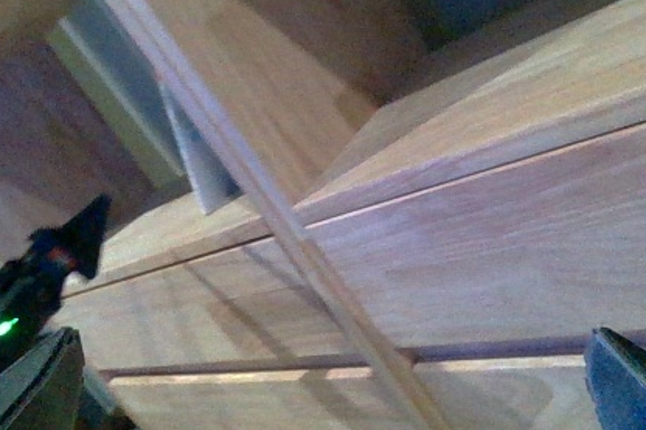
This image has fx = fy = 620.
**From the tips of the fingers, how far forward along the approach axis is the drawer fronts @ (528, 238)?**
23.6 centimeters.

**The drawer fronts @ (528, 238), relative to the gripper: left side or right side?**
Right.

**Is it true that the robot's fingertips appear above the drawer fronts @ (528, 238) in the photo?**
No.

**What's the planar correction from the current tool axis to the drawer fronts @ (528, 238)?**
Right: 14.1 centimeters, down: 12.9 centimeters.

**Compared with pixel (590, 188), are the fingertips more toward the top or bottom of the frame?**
Bottom.

